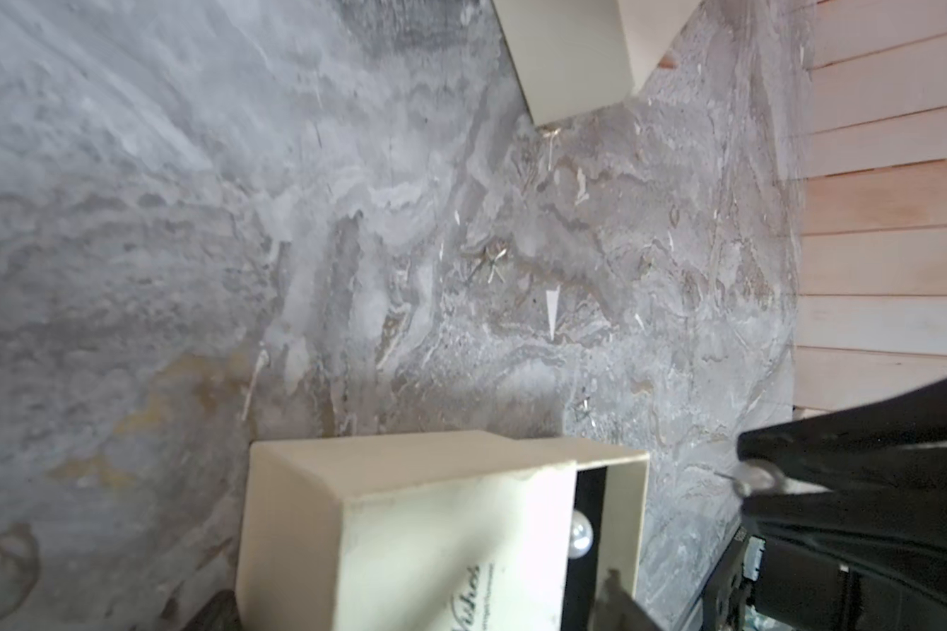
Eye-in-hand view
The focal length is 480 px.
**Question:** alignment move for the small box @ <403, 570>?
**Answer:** Left: 2 mm; up: 15 mm.

